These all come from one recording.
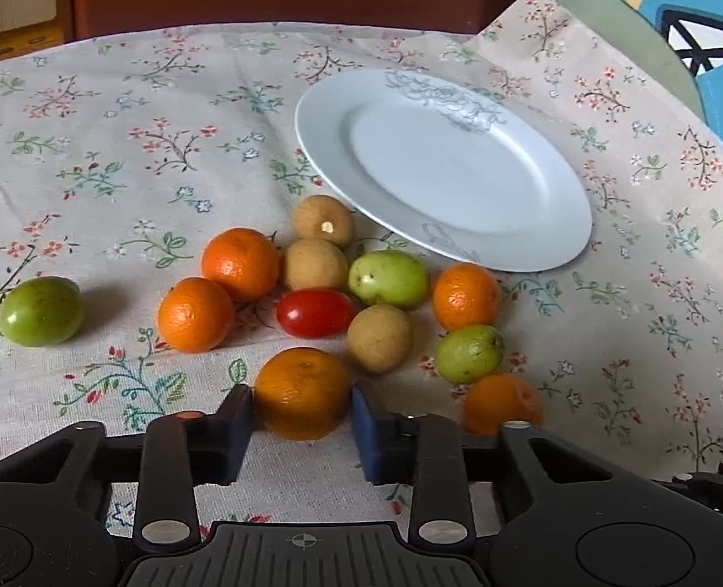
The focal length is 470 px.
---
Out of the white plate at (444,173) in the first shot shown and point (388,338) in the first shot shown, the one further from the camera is the white plate at (444,173) in the first shot shown.
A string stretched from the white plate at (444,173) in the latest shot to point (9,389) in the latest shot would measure 25.8 centimeters.
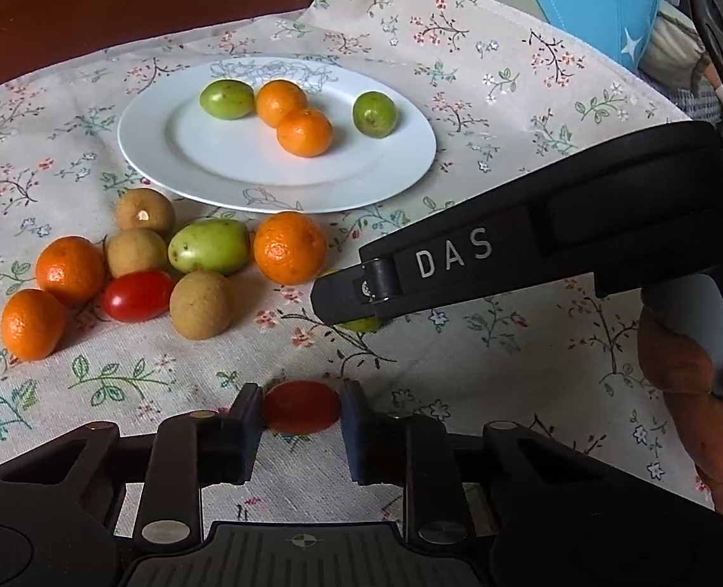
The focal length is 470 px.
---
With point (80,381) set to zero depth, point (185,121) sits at 12.0 centimeters.
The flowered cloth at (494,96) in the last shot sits 37.3 centimeters from the camera.
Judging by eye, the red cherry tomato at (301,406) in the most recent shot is 15.2 centimeters from the camera.
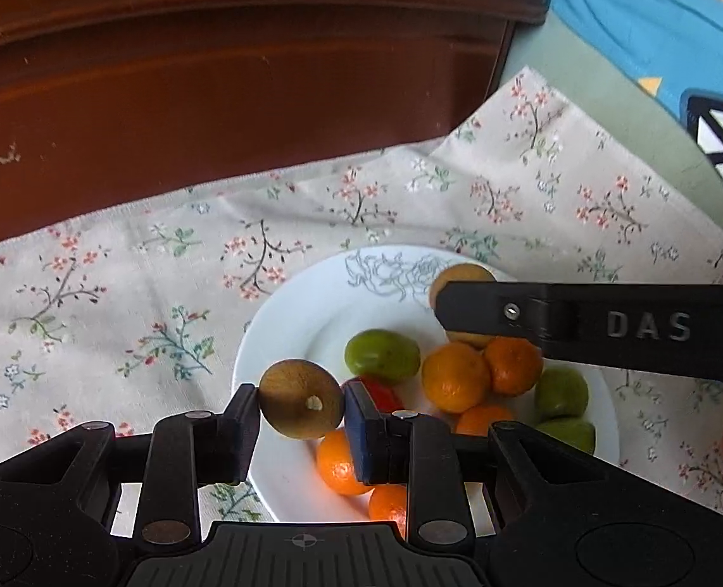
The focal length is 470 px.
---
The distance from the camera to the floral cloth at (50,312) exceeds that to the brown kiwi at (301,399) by 7.5 centimeters.
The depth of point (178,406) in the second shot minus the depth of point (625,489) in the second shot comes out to 9.2 centimeters.
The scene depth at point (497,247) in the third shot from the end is 24.2 centimeters.
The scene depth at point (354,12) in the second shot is 42.9 centimeters.
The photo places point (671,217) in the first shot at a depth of 33.1 centimeters.
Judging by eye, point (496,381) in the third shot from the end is 17.3 centimeters from the camera.
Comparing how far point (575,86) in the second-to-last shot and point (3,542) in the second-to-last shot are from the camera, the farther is point (575,86) in the second-to-last shot.
